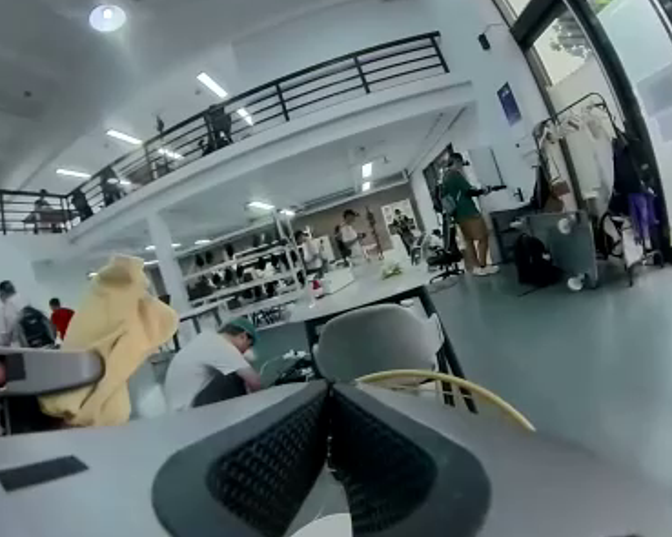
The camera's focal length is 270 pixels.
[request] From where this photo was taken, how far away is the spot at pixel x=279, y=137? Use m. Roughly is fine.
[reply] Depth: 3.44 m.
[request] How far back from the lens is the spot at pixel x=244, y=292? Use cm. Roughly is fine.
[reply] 459 cm or so.
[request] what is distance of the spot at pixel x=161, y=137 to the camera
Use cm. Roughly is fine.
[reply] The spot at pixel x=161, y=137 sits about 376 cm away.
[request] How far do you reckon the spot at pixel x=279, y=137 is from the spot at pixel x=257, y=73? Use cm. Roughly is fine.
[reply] approx 152 cm
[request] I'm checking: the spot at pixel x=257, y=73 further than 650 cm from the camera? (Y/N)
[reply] N
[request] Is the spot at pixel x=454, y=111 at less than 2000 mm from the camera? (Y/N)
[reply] N
